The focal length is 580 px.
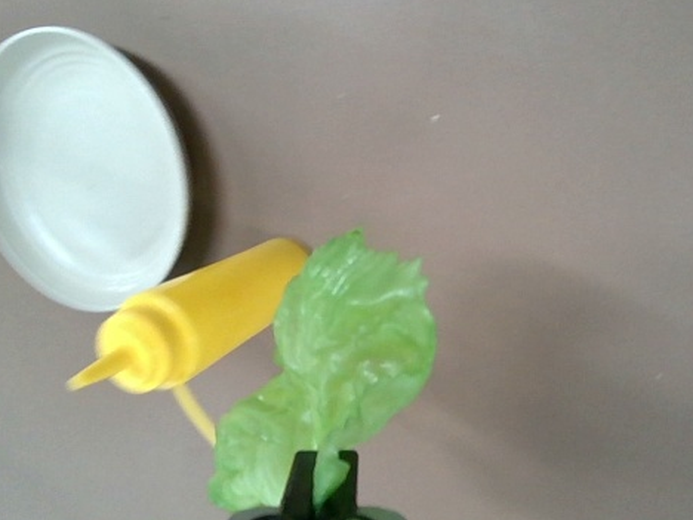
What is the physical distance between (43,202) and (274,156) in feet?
0.677

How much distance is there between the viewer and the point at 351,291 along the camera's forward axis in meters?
0.184

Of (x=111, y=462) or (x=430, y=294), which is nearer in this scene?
(x=430, y=294)

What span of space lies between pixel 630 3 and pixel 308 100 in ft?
0.595

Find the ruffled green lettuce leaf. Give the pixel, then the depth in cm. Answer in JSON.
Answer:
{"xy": [351, 342], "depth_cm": 17.1}

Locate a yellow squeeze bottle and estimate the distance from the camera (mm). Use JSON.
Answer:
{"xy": [194, 328], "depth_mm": 265}

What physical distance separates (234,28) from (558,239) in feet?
0.769

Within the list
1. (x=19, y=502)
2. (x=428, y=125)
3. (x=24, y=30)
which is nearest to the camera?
(x=428, y=125)

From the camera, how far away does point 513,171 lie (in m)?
0.318

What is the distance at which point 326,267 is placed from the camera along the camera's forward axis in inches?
7.67

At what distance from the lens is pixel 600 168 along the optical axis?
0.986 ft

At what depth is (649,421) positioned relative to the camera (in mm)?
323

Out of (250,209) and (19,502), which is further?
(19,502)

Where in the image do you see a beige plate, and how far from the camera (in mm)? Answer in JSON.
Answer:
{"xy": [74, 165], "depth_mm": 432}

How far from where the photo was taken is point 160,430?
0.479m

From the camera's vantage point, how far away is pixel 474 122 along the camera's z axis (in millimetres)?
320

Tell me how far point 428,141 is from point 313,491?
0.785ft

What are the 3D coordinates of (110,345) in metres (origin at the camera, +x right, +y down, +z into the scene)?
(-0.104, 0.038, 0.254)

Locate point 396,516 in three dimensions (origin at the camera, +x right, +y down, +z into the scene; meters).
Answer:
(0.012, 0.060, 0.132)

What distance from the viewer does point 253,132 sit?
1.229 feet
